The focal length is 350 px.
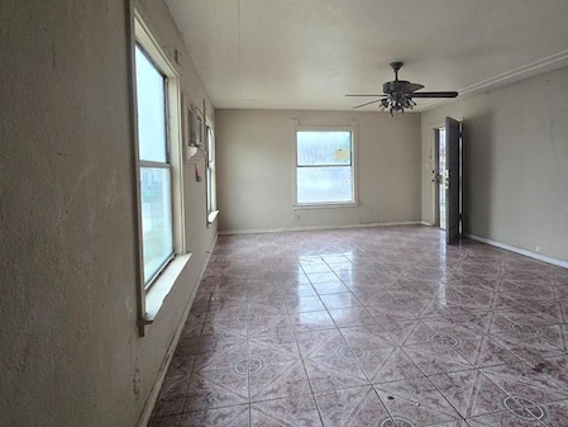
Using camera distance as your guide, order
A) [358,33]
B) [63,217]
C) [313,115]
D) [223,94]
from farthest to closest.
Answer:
[313,115] → [223,94] → [358,33] → [63,217]

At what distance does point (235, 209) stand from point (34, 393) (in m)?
5.96

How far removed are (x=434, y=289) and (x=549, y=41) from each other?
259cm

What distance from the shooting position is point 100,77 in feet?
4.32

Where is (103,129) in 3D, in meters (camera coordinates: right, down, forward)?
(-0.67, -0.32, 1.35)

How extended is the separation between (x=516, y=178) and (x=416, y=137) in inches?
108

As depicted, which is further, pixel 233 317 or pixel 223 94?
pixel 223 94

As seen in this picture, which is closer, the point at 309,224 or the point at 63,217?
the point at 63,217

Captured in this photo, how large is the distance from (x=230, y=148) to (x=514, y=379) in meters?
5.69

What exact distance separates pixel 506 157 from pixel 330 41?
3353 mm

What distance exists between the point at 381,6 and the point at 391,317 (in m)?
2.40

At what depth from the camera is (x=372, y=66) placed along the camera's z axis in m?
3.83

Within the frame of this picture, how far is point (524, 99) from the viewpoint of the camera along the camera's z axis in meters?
4.33

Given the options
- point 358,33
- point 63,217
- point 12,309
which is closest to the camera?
point 12,309

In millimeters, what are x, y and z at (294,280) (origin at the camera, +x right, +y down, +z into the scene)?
(133, 726, 3980)

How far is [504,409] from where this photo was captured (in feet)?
5.82

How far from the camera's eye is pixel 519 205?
464 centimetres

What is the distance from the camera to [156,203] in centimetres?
246

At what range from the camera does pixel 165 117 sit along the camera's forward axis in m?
2.70

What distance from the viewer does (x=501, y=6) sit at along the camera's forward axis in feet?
7.56

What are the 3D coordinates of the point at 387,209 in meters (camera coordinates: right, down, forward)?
(2.22, -0.10, 7.27)

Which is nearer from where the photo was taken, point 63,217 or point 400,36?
point 63,217

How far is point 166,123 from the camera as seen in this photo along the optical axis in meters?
2.72
